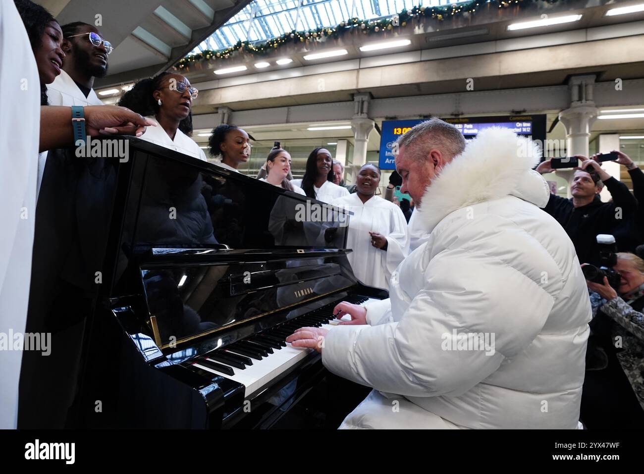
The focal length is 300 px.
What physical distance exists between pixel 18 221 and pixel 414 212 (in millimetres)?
3728

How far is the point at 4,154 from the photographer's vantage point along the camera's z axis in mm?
706

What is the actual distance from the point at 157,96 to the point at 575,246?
4.12m

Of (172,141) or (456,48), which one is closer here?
(172,141)

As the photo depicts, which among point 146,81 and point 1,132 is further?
point 146,81

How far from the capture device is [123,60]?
6.64 metres

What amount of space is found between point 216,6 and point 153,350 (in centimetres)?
716

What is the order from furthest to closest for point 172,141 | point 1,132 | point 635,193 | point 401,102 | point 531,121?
point 401,102, point 531,121, point 635,193, point 172,141, point 1,132

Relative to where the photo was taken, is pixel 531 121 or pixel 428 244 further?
pixel 531 121

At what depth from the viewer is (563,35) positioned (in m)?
6.67

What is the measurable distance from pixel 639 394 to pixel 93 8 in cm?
709

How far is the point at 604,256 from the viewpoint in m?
2.13

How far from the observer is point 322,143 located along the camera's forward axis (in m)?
12.4

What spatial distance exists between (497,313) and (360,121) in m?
8.78

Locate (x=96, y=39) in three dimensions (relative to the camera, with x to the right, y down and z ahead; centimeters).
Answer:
(-149, -130, 200)

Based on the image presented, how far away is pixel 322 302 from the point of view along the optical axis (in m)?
1.95

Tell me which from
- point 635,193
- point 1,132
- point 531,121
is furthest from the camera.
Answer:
point 531,121

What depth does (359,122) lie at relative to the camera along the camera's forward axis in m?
8.86

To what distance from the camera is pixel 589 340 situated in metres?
2.10

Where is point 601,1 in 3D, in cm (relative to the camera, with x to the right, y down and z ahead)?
(532, -449, 576)

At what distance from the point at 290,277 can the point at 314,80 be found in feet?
28.2

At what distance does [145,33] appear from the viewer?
19.7 feet

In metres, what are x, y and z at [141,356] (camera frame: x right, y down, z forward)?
(-0.53, 0.35, 0.89)
